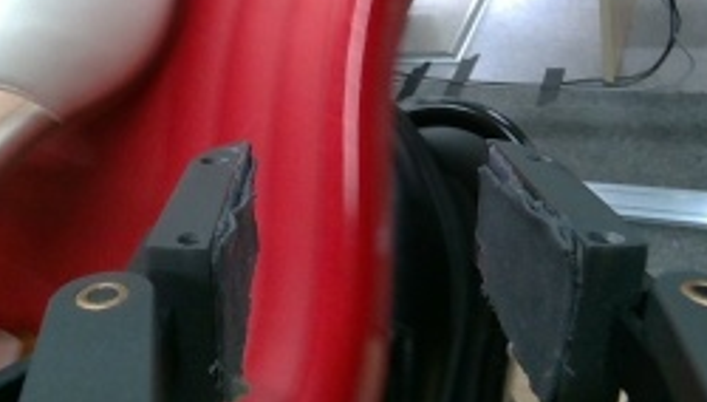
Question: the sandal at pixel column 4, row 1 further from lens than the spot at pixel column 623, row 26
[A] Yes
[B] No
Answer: B

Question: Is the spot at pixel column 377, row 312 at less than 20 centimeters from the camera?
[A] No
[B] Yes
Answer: B

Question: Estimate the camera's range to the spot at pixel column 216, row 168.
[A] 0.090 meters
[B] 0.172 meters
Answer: A

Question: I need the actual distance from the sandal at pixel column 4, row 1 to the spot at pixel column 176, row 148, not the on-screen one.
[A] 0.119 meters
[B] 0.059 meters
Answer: B

